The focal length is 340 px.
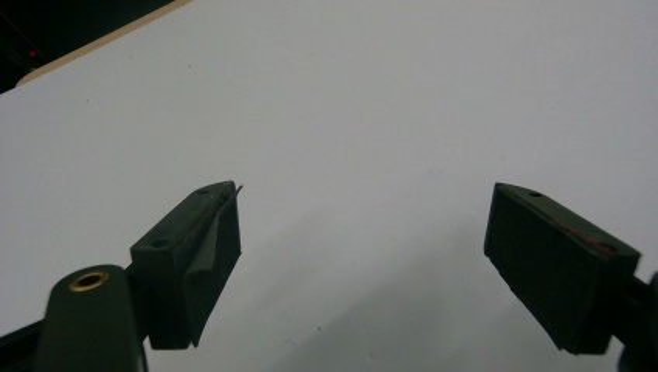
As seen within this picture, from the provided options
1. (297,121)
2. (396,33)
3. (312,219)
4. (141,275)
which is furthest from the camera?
(396,33)

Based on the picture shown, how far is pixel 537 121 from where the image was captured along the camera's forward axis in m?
0.159

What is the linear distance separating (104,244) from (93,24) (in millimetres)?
1631

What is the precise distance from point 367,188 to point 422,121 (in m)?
0.050

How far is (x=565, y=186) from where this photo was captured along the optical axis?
136 mm

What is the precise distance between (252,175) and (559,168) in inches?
5.65

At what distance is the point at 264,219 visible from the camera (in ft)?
0.525

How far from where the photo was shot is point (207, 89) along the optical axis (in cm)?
24.3

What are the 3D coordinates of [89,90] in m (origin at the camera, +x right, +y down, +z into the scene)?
(-0.205, -0.082, 0.285)

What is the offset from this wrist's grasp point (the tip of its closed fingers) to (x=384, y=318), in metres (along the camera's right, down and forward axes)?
(0.010, 0.040, 0.007)

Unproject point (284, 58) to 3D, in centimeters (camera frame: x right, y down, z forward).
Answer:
(-3.3, -9.4, 24.6)

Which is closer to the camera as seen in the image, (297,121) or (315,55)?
(297,121)

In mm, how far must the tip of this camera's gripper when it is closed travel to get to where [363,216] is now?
36

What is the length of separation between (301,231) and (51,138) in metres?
0.225

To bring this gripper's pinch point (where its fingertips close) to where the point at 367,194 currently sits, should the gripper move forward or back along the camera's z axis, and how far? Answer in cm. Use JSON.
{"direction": "forward", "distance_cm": 4.2}

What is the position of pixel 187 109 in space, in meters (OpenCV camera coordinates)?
(-0.099, -0.054, 0.233)

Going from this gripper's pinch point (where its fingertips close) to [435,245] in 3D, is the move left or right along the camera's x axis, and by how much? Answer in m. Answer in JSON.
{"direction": "right", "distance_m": 0.032}

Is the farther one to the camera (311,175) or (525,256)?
(311,175)

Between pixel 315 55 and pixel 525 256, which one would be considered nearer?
pixel 525 256

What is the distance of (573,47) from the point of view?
18.5 centimetres

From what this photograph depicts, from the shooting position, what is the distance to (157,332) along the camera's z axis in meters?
0.069

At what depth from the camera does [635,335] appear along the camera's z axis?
0.062 meters

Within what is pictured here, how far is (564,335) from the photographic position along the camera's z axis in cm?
7.2

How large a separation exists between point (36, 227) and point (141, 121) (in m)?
0.090

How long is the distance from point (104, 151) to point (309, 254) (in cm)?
17.2

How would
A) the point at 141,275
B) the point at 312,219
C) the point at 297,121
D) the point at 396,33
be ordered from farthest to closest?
1. the point at 396,33
2. the point at 297,121
3. the point at 312,219
4. the point at 141,275

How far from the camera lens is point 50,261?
0.571 feet
